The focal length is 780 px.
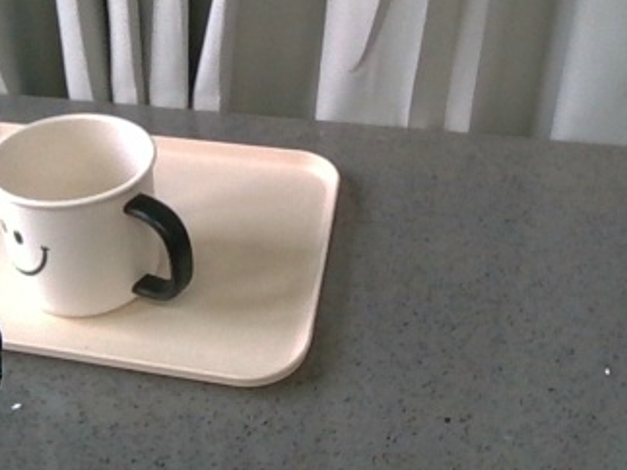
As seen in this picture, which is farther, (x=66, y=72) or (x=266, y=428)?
(x=66, y=72)

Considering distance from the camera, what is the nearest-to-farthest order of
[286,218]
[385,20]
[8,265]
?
[8,265] < [286,218] < [385,20]

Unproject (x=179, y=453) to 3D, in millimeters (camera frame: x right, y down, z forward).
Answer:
(-64, 104, 375)

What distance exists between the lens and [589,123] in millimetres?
611

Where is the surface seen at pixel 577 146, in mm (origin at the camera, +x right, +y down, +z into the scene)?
(206, -70, 616)

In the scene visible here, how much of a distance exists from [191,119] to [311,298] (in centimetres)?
23.5

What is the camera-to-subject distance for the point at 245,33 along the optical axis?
60.7 centimetres

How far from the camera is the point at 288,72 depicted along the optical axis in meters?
0.634

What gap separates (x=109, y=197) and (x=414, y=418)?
0.190 meters

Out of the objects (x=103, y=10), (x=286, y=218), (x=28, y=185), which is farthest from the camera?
(x=103, y=10)

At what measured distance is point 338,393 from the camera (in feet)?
1.341

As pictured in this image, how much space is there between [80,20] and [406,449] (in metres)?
0.416

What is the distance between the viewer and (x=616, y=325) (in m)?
0.458

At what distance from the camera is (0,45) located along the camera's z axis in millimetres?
633

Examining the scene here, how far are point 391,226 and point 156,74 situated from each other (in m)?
0.243

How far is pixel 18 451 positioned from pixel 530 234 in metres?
0.340

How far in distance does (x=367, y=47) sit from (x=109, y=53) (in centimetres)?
21.7

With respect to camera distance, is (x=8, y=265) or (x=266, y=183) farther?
(x=266, y=183)

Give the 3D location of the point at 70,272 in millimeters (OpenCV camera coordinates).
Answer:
(-130, 20, 411)

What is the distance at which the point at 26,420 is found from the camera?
1.263ft

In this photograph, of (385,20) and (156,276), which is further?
(385,20)

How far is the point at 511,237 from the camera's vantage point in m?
0.521

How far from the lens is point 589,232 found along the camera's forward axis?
20.80 inches
